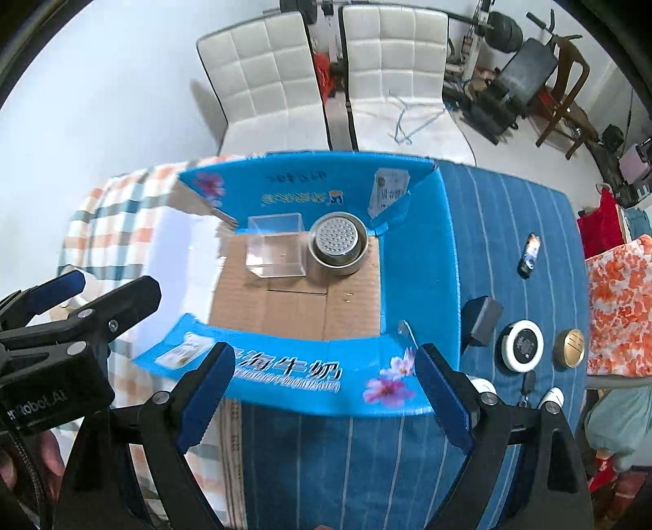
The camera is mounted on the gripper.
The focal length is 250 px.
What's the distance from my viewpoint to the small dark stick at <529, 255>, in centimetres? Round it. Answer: 30 cm
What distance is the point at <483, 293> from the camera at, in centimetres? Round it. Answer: 31 cm
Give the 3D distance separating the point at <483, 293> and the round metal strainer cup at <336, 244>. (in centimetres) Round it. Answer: 22 cm
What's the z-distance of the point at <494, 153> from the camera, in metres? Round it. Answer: 1.18 m
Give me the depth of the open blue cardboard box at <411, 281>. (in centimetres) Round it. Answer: 27 cm
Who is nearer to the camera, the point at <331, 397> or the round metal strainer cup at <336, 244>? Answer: the point at <331, 397>
